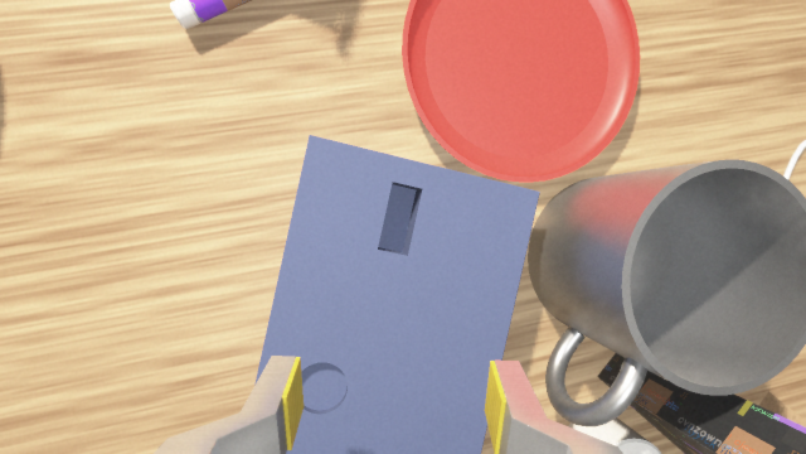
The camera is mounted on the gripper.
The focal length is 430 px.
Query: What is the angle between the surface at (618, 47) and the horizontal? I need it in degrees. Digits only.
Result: 27
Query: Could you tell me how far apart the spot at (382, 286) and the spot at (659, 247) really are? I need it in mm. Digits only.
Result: 177
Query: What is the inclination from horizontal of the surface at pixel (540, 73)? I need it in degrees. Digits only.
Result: 0
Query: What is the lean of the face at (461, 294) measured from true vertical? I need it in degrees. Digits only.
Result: 90
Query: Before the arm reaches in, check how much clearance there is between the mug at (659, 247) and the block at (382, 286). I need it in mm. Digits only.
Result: 16
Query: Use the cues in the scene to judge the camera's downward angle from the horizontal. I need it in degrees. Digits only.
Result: 80
